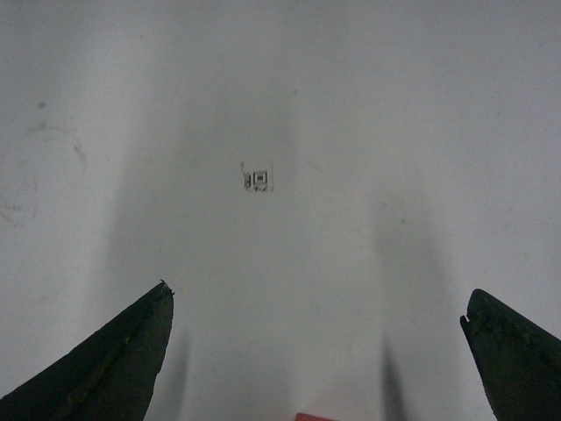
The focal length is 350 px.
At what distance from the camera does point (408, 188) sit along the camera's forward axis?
0.189 meters

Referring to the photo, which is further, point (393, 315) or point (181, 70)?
point (181, 70)

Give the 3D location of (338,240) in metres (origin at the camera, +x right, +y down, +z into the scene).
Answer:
(0.025, 0.012, 0.180)

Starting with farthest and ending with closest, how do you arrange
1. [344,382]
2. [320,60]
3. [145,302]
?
[320,60] → [344,382] → [145,302]

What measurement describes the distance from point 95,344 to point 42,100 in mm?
230

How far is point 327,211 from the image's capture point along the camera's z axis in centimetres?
18.7

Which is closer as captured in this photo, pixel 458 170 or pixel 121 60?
pixel 458 170

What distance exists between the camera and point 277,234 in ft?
0.602

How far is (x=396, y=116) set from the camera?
208 mm

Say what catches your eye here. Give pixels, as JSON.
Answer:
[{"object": "red block", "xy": [316, 416]}]

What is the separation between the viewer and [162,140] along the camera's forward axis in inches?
8.36

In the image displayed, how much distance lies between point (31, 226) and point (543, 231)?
0.899 ft

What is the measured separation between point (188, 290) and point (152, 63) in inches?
6.40

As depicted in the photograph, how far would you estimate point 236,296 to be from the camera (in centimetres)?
17.3

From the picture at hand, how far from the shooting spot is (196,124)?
21.5 centimetres

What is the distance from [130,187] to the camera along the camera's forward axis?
0.201 m

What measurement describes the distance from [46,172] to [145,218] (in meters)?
0.075

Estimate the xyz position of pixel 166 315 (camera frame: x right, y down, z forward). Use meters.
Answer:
(-0.034, 0.027, 0.098)
